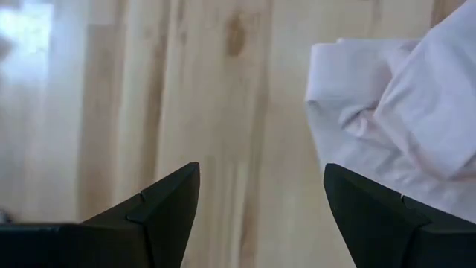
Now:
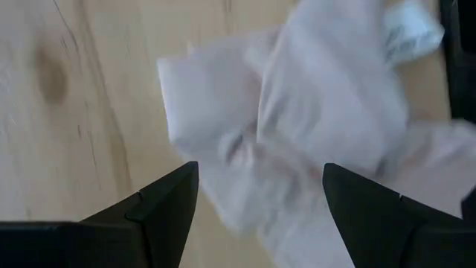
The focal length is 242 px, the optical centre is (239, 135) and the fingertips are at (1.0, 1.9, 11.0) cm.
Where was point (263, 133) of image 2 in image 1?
[380, 113]
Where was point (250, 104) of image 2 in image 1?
[375, 90]
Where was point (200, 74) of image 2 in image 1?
[344, 60]
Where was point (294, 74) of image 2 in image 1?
[423, 75]
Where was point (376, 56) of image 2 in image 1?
out of view
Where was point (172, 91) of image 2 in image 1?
[319, 68]
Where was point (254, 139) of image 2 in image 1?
[371, 116]
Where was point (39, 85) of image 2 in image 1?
[225, 44]
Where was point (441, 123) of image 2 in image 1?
out of view
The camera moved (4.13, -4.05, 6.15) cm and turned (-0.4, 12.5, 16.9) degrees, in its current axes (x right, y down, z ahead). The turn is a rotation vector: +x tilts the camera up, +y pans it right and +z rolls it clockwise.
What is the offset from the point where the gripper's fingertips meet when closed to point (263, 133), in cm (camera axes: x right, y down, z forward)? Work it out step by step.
Match in image 1: (380, 113)
Lens distortion: small
With the camera's turn undone = (380, 113) rotated by (0.4, -12.5, -16.9) degrees = (306, 84)
Disparity in y = 84 - 133 = -49 px
Pixels from centre = 84 - 135 = -51 px
Depth = (focal length * move down - pixels from centre * move ahead) / disparity = (242 * (-4.05) - (-51) * 6.15) / (-49) = (-980.1 - (-313.65)) / (-49) = -666.45 / (-49) = 13.6 cm
Right of the camera = (x - centre x) * depth / focal length = (263 - 239) * 13.6 / 242 = 1.3 cm
Down from the camera = (y - centre y) * depth / focal length = (133 - 135) * 13.6 / 242 = -0.1 cm
From the fingertips = (right, down, depth) - fingertips = (1.3, -0.1, 13.6) - (1.0, 1.9, 11.0) = (0.3, -2.0, 2.6) cm
If I closed now, would that point be between the fingertips? no
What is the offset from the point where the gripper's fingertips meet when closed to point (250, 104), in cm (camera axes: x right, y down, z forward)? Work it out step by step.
Match in image 1: (375, 90)
Lens distortion: small
With the camera's turn undone = (375, 90) rotated by (0.4, -12.5, -16.9) degrees = (296, 65)
Disparity in x = 296 - 250 = 46 px
Pixels from centre = 296 - 239 = 57 px
Depth = (focal length * move right - pixels from centre * move ahead) / disparity = (242 * 4.13 - 57 * 6.15) / 46 = (999.46 - 350.55) / 46 = 648.91 / 46 = 14.1 cm
Right of the camera = (x - centre x) * depth / focal length = (250 - 239) * 14.1 / 242 = 0.6 cm
Down from the camera = (y - centre y) * depth / focal length = (104 - 135) * 14.1 / 242 = -1.8 cm
From the fingertips = (right, down, depth) - fingertips = (0.6, -1.8, 14.1) - (1.0, 1.9, 11.0) = (-0.4, -3.7, 3.1) cm
If I closed now, would that point be between the fingertips? no
